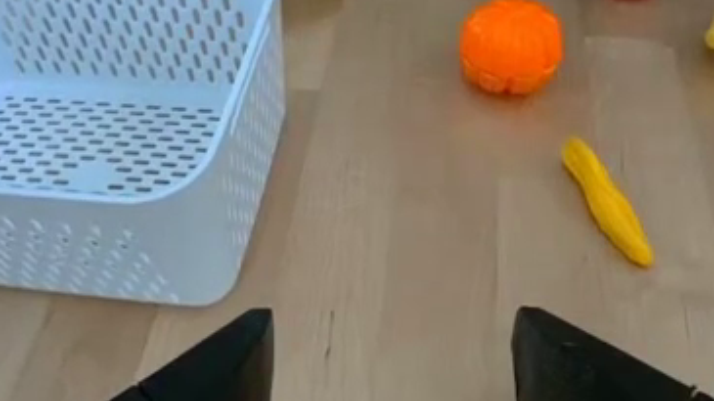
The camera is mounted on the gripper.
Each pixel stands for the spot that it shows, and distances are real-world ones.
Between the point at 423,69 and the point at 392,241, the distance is 12cm.
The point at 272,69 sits 27cm from the camera.
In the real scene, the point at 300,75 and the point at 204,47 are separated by 6cm, point to point.
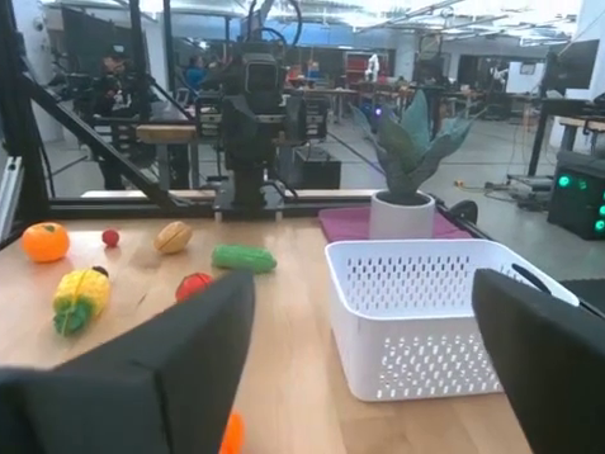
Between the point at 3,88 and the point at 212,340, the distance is 76cm.
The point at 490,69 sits 420cm from the camera.
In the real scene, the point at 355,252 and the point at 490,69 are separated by 455cm, point to point.
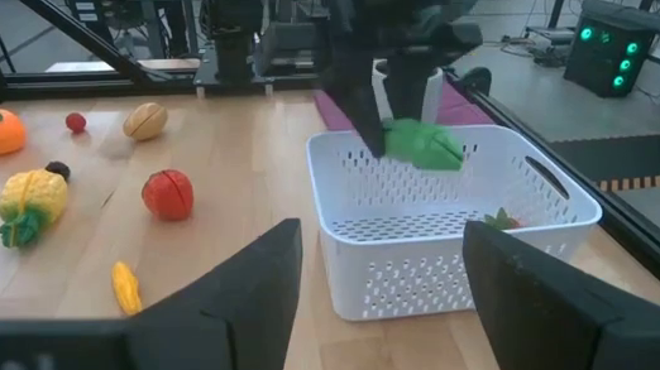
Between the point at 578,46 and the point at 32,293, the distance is 380cm.
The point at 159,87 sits 66cm from the camera.
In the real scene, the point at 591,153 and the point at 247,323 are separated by 268cm, point to point.
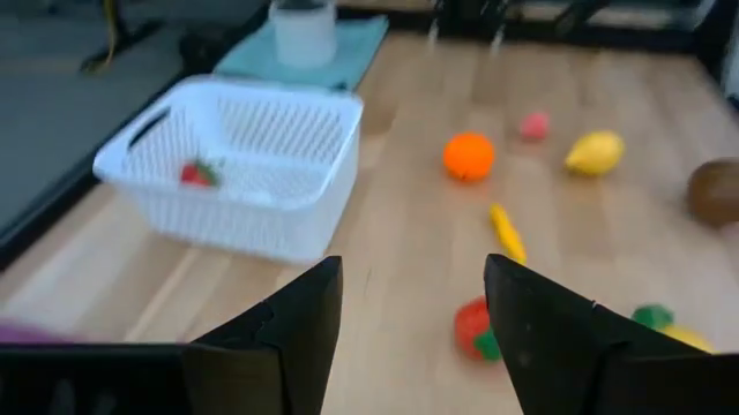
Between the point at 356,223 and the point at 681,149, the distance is 39cm.
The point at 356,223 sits 36cm from the camera.
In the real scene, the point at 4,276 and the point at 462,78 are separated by 56cm, point to point.
